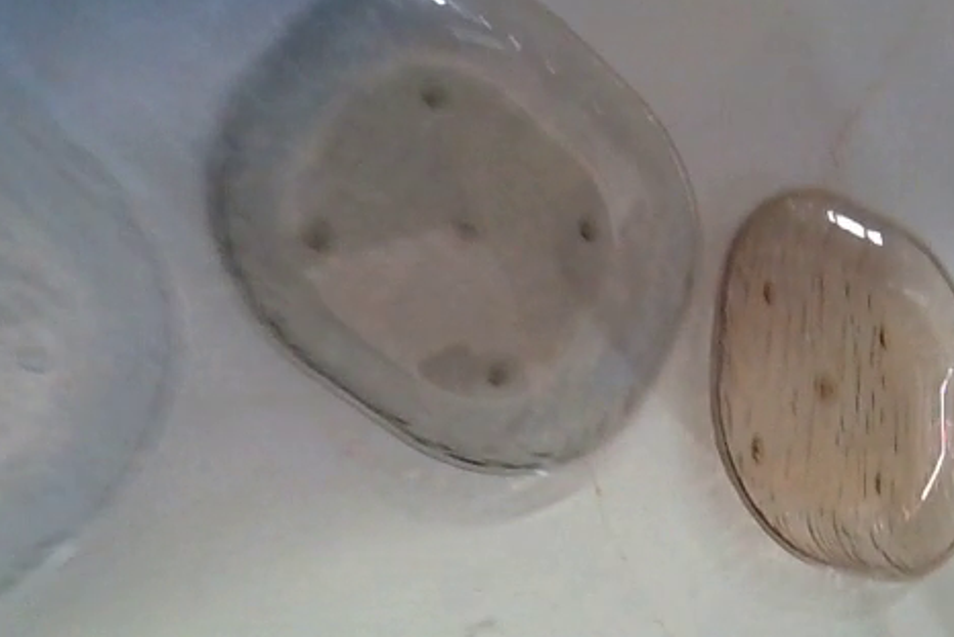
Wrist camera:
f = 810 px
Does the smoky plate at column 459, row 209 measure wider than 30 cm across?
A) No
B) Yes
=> A)
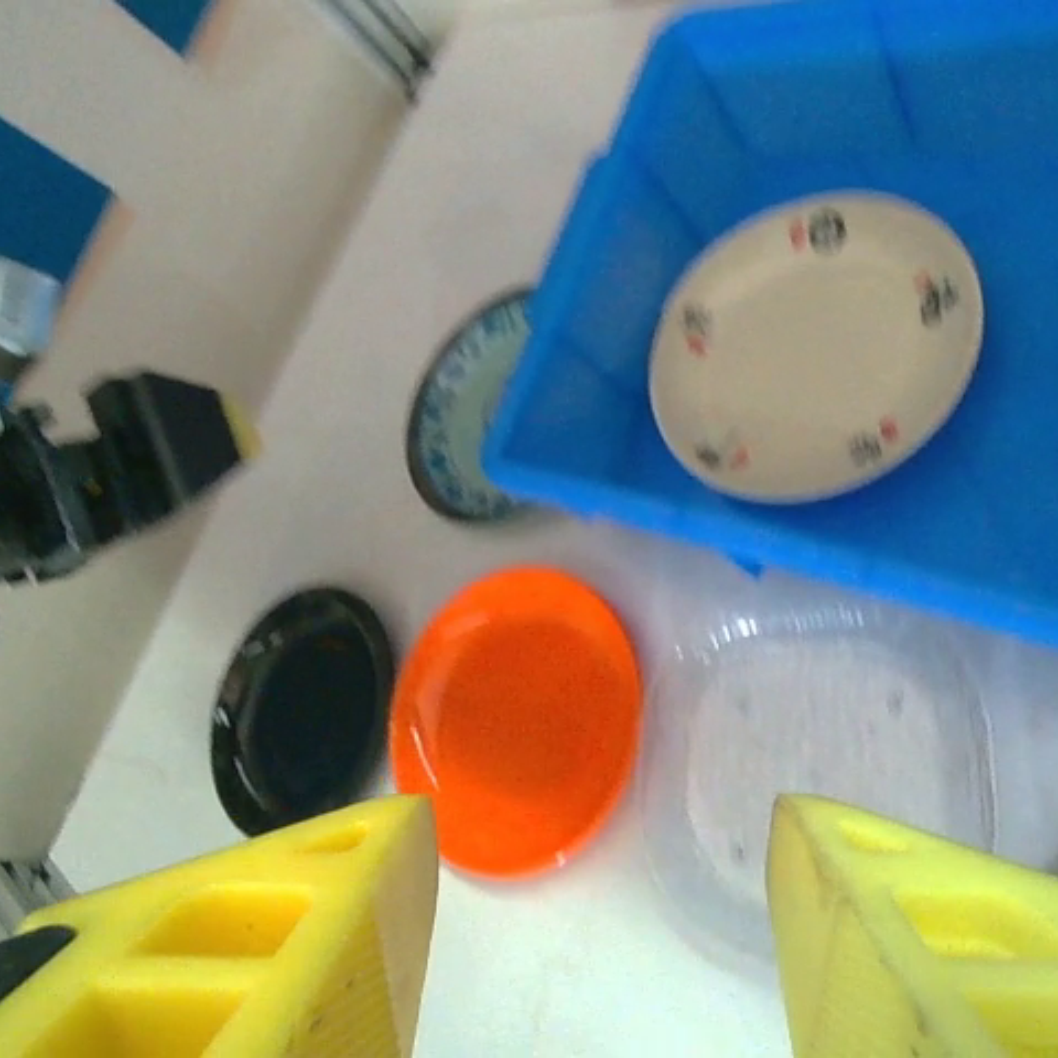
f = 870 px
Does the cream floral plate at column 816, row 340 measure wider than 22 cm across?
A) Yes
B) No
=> B)
